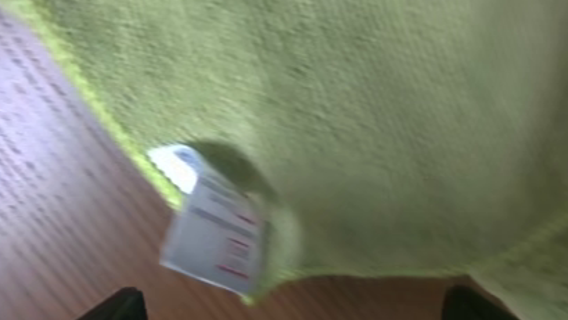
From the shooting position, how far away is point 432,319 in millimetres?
149

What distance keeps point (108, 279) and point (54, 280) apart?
0.02 m

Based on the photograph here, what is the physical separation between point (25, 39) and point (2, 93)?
0.056 feet

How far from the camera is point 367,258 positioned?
0.446 feet

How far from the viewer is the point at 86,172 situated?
133 millimetres

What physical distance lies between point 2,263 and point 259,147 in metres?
0.09

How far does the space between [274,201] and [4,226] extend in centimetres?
8.4

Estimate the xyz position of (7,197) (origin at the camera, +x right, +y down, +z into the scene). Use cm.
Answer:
(-8.3, 1.1, 13.5)

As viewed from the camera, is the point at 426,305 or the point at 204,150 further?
the point at 426,305

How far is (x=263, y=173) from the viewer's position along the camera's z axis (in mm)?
124

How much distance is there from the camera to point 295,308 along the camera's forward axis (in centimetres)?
14.7

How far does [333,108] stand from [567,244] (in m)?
0.08

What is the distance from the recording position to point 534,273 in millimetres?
133

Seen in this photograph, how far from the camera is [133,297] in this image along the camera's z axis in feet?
0.29

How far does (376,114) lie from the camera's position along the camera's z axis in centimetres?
12.1

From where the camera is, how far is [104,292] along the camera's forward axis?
5.68 inches

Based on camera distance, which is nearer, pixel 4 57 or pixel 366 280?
pixel 4 57

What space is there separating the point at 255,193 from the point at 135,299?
0.05 meters

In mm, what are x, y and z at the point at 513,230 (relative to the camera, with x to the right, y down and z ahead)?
(67, 21, 130)

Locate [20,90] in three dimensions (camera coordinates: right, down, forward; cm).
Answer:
(-7.4, -1.9, 12.6)
